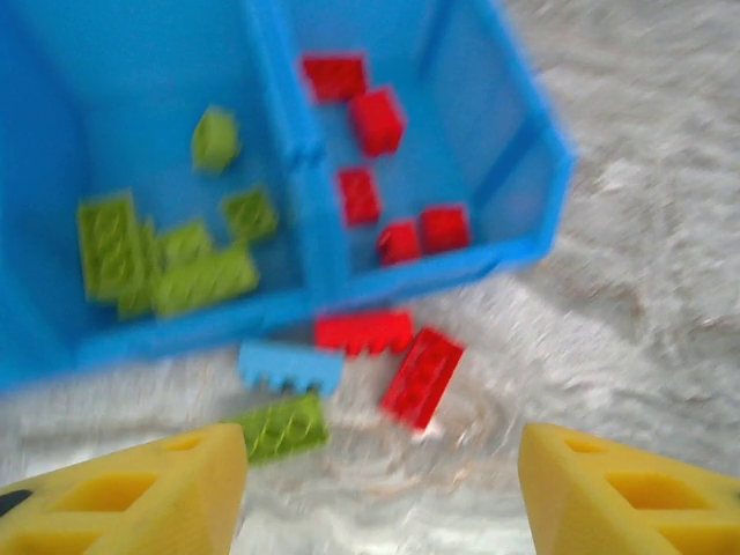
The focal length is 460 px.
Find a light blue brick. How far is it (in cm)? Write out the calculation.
Position in the image: (281, 364)
Edge pixels: (239, 361), (340, 376)
Size in the image = sqrt((340 - 239)**2 + (376 - 361)**2) = 102 px
Actual size ~ 6.2 cm
Depth = focal length * actual size / size in the image = 460 * 6.2 / 102 = 28.0 cm
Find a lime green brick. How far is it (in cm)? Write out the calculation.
Position in the image: (283, 428)
Edge pixels: (273, 405), (288, 455)
Size in the image = sqrt((288 - 273)**2 + (455 - 405)**2) = 52 px
Actual size ~ 3.1 cm
Depth = focal length * actual size / size in the image = 460 * 3.1 / 52 = 27.4 cm
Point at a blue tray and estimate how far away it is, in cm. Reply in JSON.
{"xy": [109, 81], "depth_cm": 34.0}
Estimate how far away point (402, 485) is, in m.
0.292
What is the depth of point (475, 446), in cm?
30.7
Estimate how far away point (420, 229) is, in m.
0.349
